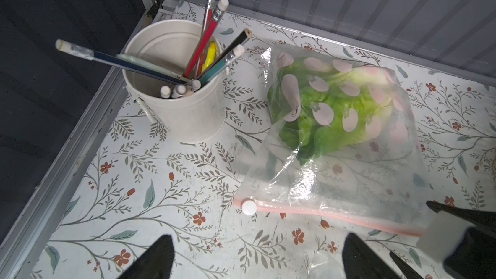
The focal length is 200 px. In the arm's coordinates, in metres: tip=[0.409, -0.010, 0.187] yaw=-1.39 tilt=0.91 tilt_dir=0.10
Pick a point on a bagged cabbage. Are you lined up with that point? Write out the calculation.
Bagged cabbage: pixel (327, 103)
Spot straight below the gripper: (243, 235)
Error right in the picture ~ 0.086 m
Error up in the picture ~ 0.124 m
Picture right, in the arm's axes = (cos(yaw), sin(yaw)) = (cos(-1.39), sin(-1.39)) = (0.180, -0.984)
Picture up, in the arm's axes = (-sin(yaw), cos(yaw)) = (0.984, 0.180)
Move = error right * picture right + error up * picture up = 0.086 * (0.180, -0.984) + 0.124 * (0.984, 0.180) = (0.137, -0.062) m
Target = tip + move = (0.409, -0.010) + (0.137, -0.062) = (0.546, -0.072) m
Length of the move = sqrt(0.137**2 + (-0.062)**2) = 0.150 m
Lined up (within 0.02 m)? 0.150 >= 0.02, so no
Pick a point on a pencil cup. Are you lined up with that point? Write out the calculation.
Pencil cup: pixel (193, 116)
Spot straight below the gripper: (243, 235)
Error right in the picture ~ -0.060 m
Error up in the picture ~ 0.111 m
Picture right, in the arm's axes = (cos(yaw), sin(yaw)) = (cos(-1.39), sin(-1.39)) = (0.180, -0.984)
Picture up, in the arm's axes = (-sin(yaw), cos(yaw)) = (0.984, 0.180)
Move = error right * picture right + error up * picture up = -0.060 * (0.180, -0.984) + 0.111 * (0.984, 0.180) = (0.098, 0.079) m
Target = tip + move = (0.409, -0.010) + (0.098, 0.079) = (0.507, 0.069) m
Length of the move = sqrt(0.098**2 + 0.079**2) = 0.126 m
Lined up (within 0.02 m)? 0.126 >= 0.02, so no
